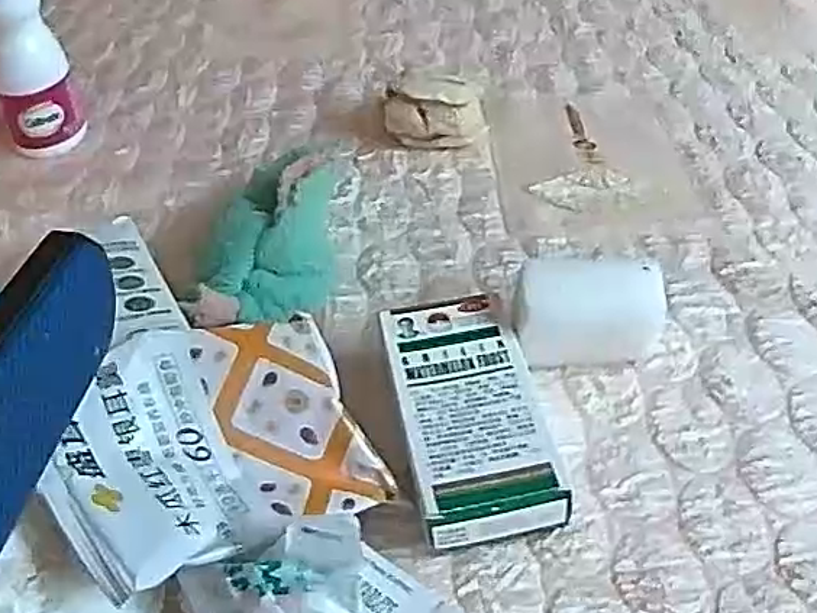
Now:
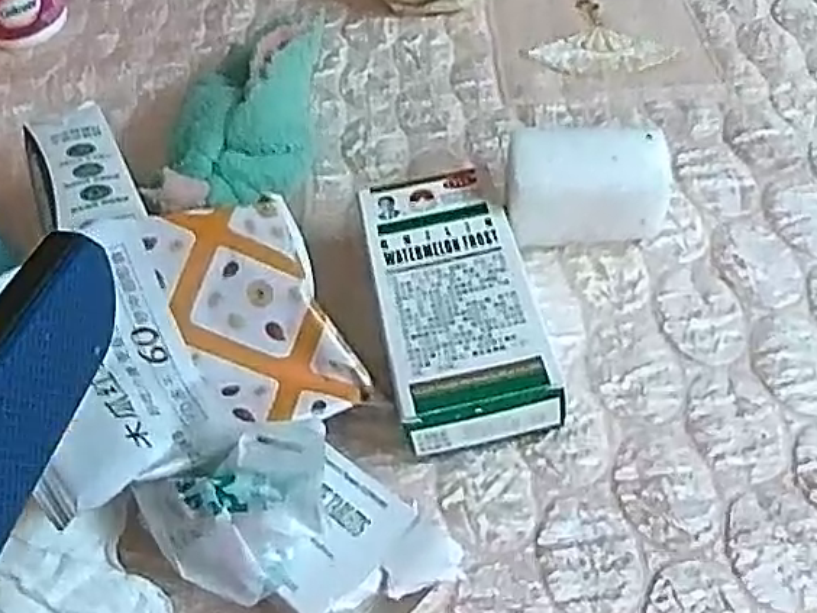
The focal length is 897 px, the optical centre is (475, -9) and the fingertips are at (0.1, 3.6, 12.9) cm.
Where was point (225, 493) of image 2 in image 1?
[271, 577]
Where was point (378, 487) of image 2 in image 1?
[403, 575]
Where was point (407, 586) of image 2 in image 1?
out of view
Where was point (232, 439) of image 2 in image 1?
[276, 530]
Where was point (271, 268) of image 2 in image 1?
[307, 379]
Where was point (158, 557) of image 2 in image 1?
out of view
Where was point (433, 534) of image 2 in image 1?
out of view
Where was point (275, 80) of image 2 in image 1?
[301, 207]
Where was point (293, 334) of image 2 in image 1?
[325, 438]
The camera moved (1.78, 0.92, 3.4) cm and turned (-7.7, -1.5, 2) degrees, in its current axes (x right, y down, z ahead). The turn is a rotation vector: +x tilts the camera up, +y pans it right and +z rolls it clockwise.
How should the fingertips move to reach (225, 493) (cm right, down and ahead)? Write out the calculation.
Match in image 1: (271, 577)
Lens distortion: significant, but it mostly cancels in the depth
With the camera's turn undone = (271, 577) rotated by (7.7, 1.5, -2) degrees = (326, 421)
Parallax in x = 326 - 225 = 101 px
Pixels from centre = 326 - 475 = -149 px
Depth = (focal length * move right - pixels from centre * move ahead) / parallax = (897 * 1.78 - (-149) * 3.4) / 101 = (1596.66 - (-506.6)) / 101 = 2103.26 / 101 = 20.8 cm
Right of the camera ~ -6.8 cm
Down from the camera ~ 13.5 cm
Offset = (right, down, depth) - fingertips = (-6.8, 13.5, 20.8) - (0.1, 3.6, 12.9) = (-6.9, 9.9, 7.9) cm
Between the fingers? no
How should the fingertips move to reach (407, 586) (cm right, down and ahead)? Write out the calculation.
Match in image 1: out of view, so can't triangulate
Depth ~ 20.1 cm
Right of the camera ~ -1.8 cm
Down from the camera ~ 15.9 cm
Offset = (right, down, depth) - fingertips = (-1.8, 15.9, 20.1) - (0.1, 3.6, 12.9) = (-1.9, 12.3, 7.2) cm
Between the fingers? no
